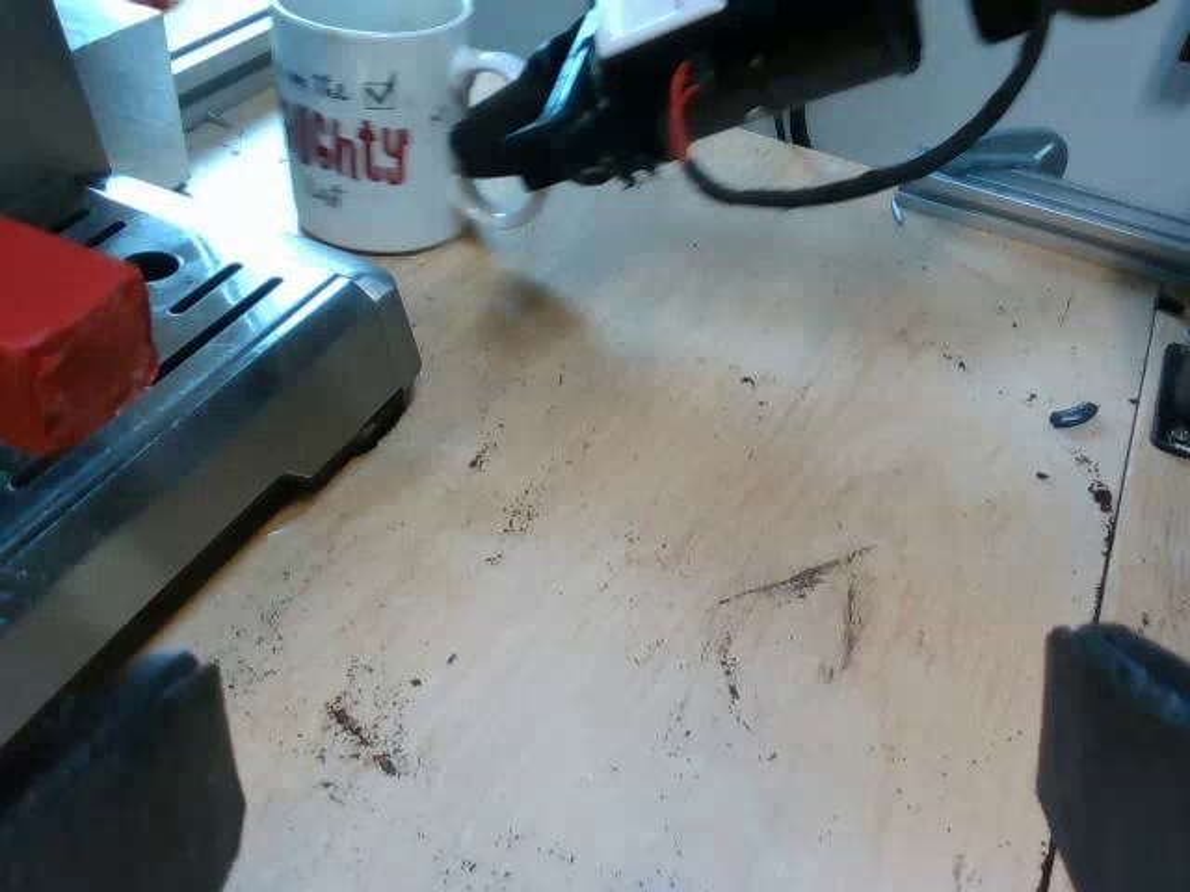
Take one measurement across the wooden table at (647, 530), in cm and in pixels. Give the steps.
Real size ≈ 29.7 cm
Endpoints: (259, 530), (1109, 530)
Size in pixels = 1109 − 259 = 850 px
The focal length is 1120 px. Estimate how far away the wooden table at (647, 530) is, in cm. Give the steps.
Distance from the camera = focal length × real size / size in pixels = 1120 × 29.7 / 850 = 39.1 cm
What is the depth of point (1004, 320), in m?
0.513
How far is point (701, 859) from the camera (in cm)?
29.4
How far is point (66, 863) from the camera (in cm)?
9.1
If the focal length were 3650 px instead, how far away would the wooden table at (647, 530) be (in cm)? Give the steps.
Distance from the camera = focal length × real size / size in pixels = 3650 × 29.7 / 850 = 127.5 cm
